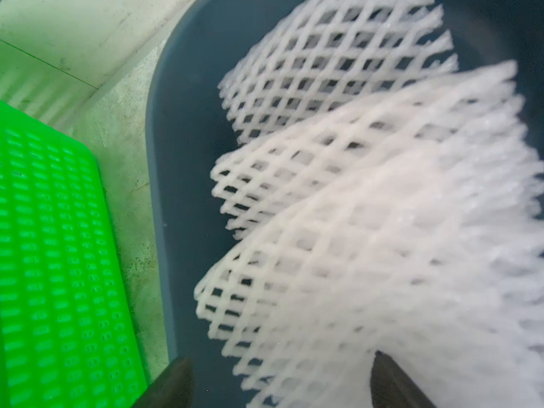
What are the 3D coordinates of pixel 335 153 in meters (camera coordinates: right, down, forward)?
(0.019, -0.014, 0.082)

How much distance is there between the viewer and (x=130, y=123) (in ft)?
0.77

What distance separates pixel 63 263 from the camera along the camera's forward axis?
0.18m

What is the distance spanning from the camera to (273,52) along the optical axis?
0.411 feet

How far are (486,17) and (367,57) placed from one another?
5.0 centimetres

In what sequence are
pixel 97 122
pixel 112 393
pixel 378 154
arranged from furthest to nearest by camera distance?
pixel 97 122 > pixel 112 393 > pixel 378 154

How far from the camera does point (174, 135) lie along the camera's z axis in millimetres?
133

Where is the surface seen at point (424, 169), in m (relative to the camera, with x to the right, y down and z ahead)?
(0.041, -0.009, 0.075)

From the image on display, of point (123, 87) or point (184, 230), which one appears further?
point (123, 87)

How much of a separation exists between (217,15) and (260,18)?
18mm

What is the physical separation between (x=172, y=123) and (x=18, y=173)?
0.355 ft

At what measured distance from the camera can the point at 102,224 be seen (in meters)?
0.22

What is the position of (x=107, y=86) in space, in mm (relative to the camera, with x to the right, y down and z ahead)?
(-146, -98, 260)

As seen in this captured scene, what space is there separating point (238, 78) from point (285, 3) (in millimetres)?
36

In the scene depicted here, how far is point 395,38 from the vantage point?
102mm

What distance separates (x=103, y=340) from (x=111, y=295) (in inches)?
1.15

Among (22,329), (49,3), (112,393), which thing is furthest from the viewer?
(49,3)

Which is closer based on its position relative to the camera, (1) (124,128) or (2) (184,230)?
(2) (184,230)

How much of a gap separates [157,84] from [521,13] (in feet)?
0.47

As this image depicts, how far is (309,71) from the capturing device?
0.385 ft

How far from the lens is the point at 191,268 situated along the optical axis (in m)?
0.12

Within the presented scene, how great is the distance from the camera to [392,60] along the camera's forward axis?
0.10 meters

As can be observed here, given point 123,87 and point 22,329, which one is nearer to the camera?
point 22,329
